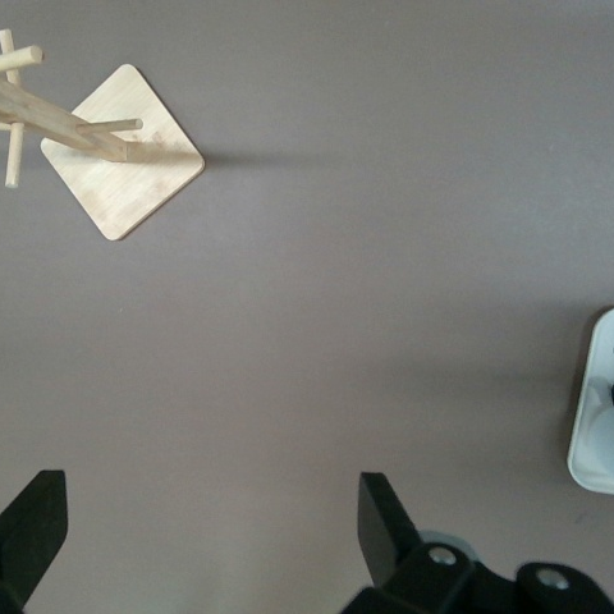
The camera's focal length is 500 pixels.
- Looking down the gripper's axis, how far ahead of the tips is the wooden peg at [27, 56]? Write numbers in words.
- six inches
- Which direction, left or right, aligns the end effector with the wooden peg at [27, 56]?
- left
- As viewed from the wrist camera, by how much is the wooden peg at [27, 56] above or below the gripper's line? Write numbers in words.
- up by eight inches
